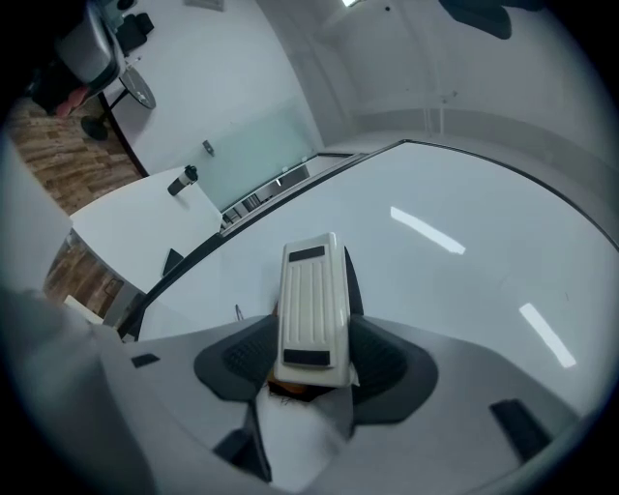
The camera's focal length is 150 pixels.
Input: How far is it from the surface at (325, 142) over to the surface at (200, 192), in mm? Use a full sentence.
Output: The surface at (325, 142) and the surface at (200, 192) sit about 1876 mm from each other.
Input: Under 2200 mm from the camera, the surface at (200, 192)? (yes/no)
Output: yes
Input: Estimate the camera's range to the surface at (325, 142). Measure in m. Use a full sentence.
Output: The z-distance from the camera to the surface at (325, 142) is 1.981 m.
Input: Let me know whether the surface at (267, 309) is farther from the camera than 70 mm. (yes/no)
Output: yes
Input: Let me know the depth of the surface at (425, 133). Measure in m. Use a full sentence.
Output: The distance from the camera to the surface at (425, 133) is 1.238 m.
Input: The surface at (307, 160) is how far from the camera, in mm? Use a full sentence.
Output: From where the picture was taken, the surface at (307, 160) is about 1977 mm away.
